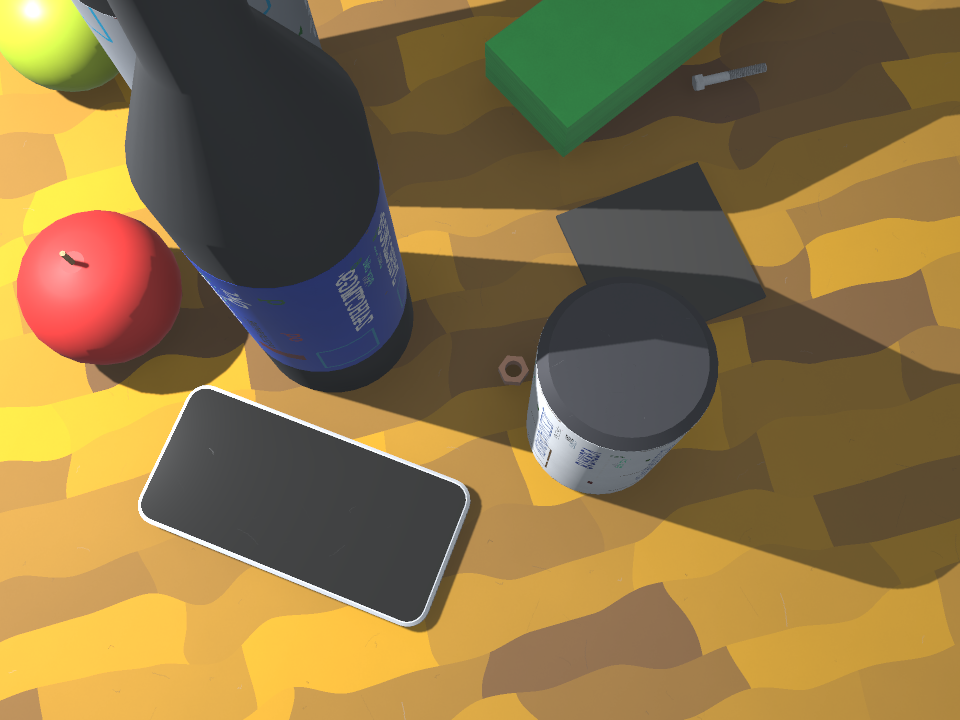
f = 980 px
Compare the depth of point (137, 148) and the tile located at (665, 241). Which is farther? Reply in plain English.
The tile located at (665, 241) lies farther out.
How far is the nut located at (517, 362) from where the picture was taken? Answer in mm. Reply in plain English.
Depth: 472 millimeters.
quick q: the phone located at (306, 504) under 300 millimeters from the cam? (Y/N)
N
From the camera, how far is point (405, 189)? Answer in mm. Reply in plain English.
Somewhere near 503 millimeters.
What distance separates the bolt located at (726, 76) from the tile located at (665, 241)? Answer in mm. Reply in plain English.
Estimated: 98 millimeters.
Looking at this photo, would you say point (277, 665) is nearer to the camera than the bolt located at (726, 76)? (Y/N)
Y
